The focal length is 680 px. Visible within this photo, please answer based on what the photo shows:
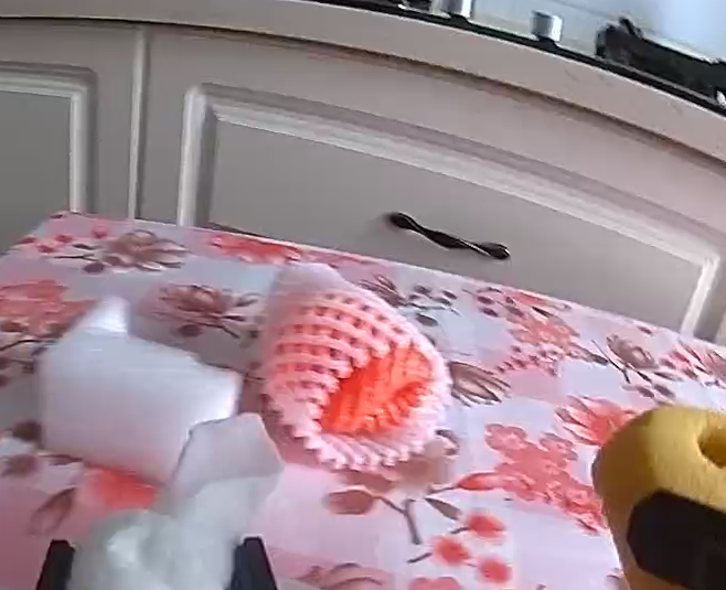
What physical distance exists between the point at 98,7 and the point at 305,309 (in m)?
0.570

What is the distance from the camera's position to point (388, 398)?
12.03 inches

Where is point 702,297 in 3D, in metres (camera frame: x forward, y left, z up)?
(0.651, -0.360, 0.011)

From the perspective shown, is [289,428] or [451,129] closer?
[289,428]

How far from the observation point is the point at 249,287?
479 millimetres

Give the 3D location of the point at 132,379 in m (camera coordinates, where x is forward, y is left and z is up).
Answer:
(0.262, 0.093, -0.034)

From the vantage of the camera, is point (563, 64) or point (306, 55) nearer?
point (563, 64)

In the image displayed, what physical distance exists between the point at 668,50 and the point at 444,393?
675 mm

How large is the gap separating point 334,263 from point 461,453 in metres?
0.241

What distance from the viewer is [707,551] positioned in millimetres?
122

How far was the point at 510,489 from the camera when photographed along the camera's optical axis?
33.2 cm

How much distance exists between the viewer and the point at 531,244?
0.688 metres

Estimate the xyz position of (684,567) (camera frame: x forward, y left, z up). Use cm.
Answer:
(12.7, -7.3, -5.3)

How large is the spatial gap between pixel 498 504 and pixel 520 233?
1.357 ft

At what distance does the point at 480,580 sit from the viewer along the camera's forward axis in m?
0.270

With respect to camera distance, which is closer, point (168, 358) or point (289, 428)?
point (168, 358)

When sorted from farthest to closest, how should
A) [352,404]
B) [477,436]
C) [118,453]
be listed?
[477,436], [352,404], [118,453]

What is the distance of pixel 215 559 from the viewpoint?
0.101 metres

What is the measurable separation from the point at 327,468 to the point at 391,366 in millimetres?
59

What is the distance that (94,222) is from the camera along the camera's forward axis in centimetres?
53.8

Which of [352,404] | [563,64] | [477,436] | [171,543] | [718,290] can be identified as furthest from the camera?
[718,290]

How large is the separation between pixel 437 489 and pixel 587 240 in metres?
0.427

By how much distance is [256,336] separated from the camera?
0.417 metres
